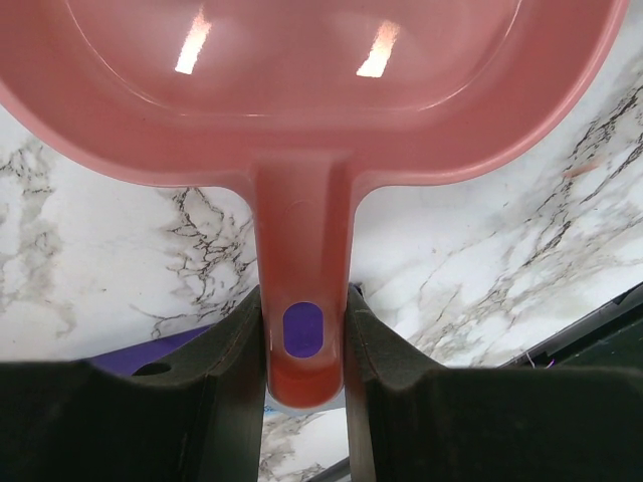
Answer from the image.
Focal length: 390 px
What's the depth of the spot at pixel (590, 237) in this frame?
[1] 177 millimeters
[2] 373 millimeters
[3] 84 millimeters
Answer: [1] 177 millimeters
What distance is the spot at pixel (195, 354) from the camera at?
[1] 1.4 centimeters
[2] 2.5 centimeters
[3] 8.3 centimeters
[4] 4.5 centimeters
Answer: [3] 8.3 centimeters
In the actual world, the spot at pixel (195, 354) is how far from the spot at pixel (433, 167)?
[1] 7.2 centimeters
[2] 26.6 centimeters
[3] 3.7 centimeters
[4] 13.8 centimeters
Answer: [1] 7.2 centimeters
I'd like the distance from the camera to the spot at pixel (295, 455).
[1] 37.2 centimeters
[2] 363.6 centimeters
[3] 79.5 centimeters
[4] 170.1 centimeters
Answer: [1] 37.2 centimeters
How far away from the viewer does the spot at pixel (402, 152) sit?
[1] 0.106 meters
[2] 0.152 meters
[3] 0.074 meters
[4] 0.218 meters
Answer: [1] 0.106 meters
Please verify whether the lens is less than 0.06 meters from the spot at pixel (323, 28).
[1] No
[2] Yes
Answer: [1] No
